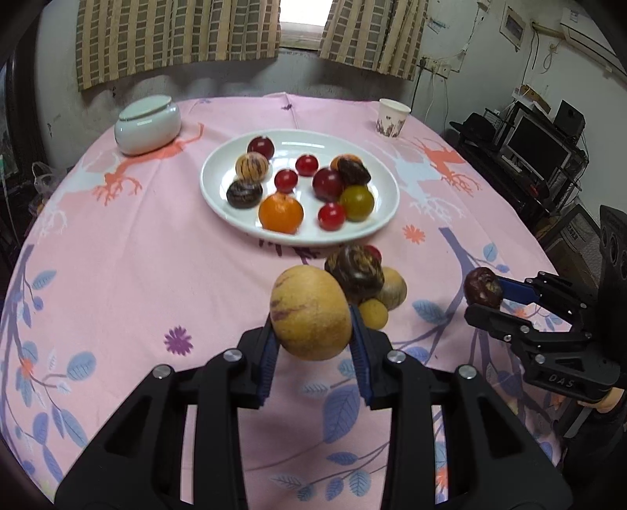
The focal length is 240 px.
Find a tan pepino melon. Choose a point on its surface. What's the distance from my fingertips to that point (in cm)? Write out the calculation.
Where the fingertips would meet: pixel (313, 311), depth ≈ 13.1 cm
Tan pepino melon: pixel (310, 311), depth ≈ 9.0 cm
Ahead = object depth - fingertip depth = 9.0 - 13.1 = -4.1 cm
Right of the fingertips ≈ -0.1 cm
Down from the fingertips ≈ -1.1 cm
Total distance = √(ahead² + right² + down²) = √((-4.1)² + (-0.1)² + (-1.1)²) = 4.2 cm
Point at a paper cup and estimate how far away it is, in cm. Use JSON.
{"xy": [393, 117], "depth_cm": 43.7}
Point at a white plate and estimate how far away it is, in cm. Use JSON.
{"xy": [376, 168], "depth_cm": 34.1}
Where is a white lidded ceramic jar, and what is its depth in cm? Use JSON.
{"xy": [147, 124], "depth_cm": 29.7}
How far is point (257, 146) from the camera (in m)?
0.310
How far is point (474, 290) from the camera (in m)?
0.146
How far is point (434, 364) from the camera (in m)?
0.187
